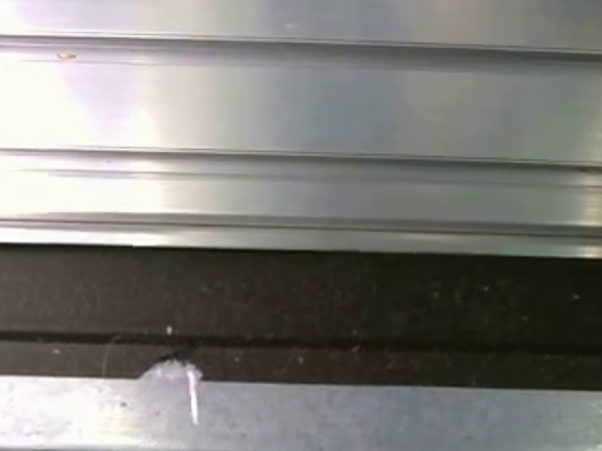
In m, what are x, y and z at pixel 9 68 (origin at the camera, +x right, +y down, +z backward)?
(-0.101, -0.054, -0.255)

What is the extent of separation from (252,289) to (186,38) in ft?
0.677

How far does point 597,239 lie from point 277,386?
21.4cm

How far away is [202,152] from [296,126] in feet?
0.112

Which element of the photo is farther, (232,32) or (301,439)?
(232,32)

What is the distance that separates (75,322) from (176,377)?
0.033 ft

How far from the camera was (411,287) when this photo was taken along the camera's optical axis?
0.202 ft

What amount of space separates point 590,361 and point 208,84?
20.9cm

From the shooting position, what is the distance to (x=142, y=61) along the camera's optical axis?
0.253 metres

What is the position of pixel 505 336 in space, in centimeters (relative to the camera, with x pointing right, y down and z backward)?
(1.8, 1.0, -6.1)

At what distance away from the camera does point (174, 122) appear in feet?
0.828

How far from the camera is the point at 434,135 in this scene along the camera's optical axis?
0.249 m

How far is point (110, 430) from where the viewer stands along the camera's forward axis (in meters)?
0.061

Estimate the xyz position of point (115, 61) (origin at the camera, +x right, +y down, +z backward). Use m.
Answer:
(-0.064, -0.056, -0.254)

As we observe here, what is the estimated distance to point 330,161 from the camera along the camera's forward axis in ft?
0.827

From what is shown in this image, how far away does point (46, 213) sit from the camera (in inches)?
9.88

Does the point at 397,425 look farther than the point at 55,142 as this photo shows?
No

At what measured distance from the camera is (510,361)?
0.061 metres

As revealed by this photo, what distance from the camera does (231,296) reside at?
2.43 inches

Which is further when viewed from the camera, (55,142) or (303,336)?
(55,142)

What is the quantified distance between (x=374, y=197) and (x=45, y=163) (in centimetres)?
11.6
